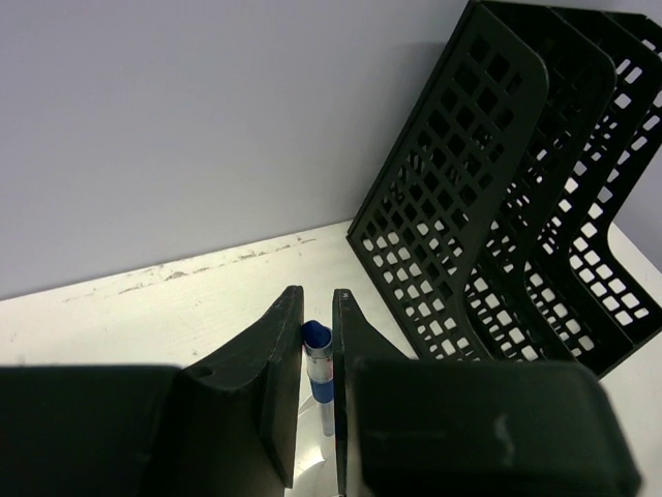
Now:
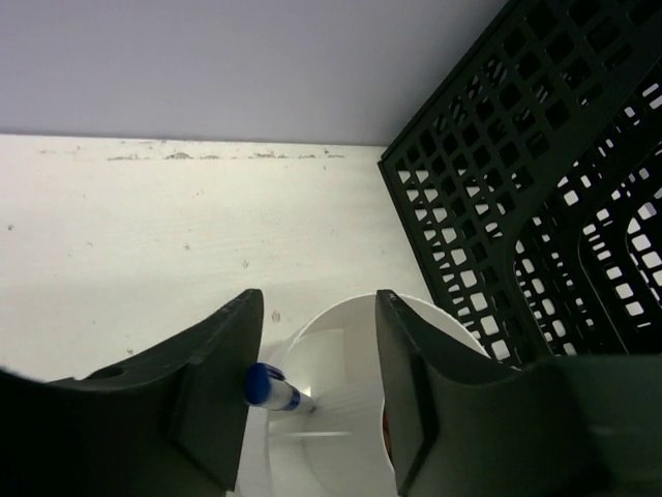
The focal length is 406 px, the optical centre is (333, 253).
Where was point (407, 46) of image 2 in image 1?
[343, 150]
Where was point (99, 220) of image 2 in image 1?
[121, 346]
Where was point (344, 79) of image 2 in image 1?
[299, 185]
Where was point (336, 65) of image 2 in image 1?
[289, 178]
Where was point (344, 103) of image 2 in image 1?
[304, 200]
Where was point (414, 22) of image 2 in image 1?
[344, 134]
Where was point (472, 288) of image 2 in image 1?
[440, 337]
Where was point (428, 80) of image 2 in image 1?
[371, 166]
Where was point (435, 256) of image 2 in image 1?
[407, 311]
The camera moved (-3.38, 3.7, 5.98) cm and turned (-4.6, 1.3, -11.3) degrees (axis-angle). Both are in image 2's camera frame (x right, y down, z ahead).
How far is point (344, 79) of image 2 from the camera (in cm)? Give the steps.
Match in image 1: (299, 185)
Lens distortion: small
Corrected for the turn = (299, 185) rotated by (4.6, -1.3, 11.3) degrees = (307, 145)
Shift in y = 145 - 79 = 66 px
Pixels from centre = 145 - 253 = -108 px
Depth = (focal length · move down - pixels from centre · move ahead) / shift = (406 · 3.7 - (-108) · 5.98) / 66 = (1502.2 - (-645.84)) / 66 = 2148.04 / 66 = 32.5 cm
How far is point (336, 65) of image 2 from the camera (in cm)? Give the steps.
Match in image 1: (289, 178)
Lens distortion: small
Corrected for the turn = (289, 178) rotated by (4.6, -1.3, 11.3) degrees = (298, 135)
Shift in y = 135 - 65 = 70 px
Pixels from centre = 135 - 253 = -118 px
Depth = (focal length · move down - pixels from centre · move ahead) / shift = (406 · 3.7 - (-118) · 5.98) / 70 = (1502.2 - (-705.64)) / 70 = 2207.84 / 70 = 31.5 cm
